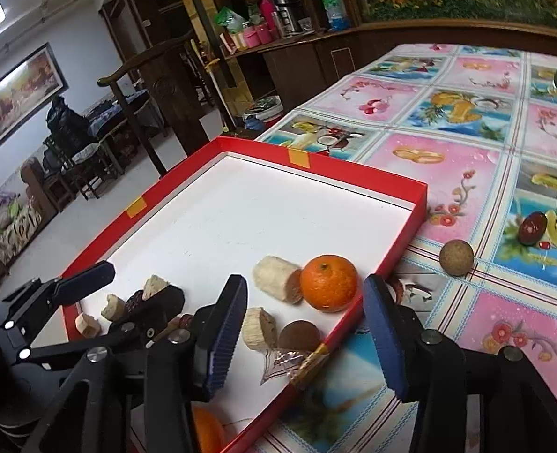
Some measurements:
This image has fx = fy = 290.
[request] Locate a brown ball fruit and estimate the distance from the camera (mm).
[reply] (457, 258), 141 millimeters
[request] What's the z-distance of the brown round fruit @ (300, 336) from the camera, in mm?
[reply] 142 millimeters
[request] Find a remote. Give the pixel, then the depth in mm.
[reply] not visible
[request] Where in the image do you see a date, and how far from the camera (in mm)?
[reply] (533, 227), 130 millimeters
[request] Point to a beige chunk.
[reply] (274, 278)
